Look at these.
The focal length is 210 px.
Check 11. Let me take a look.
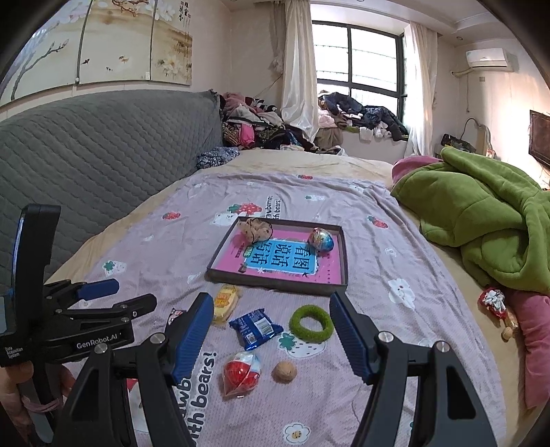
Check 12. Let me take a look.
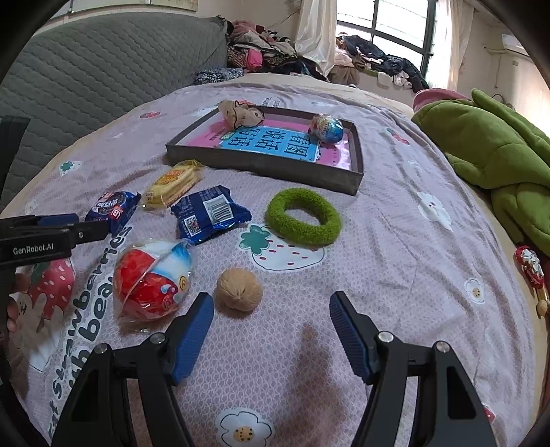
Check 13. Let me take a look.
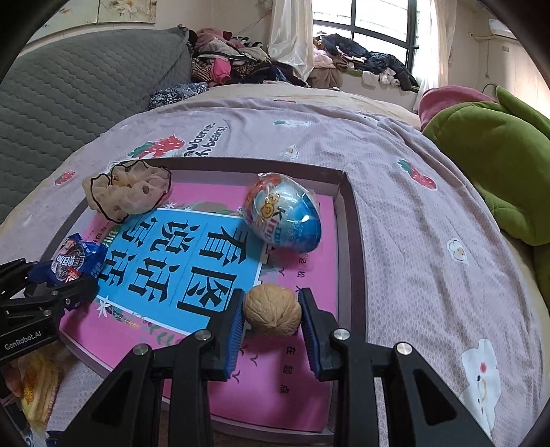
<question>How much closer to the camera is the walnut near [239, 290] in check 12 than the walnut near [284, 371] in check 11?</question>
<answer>12.3 cm</answer>
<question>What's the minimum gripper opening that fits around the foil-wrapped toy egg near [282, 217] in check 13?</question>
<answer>about 6.2 cm</answer>
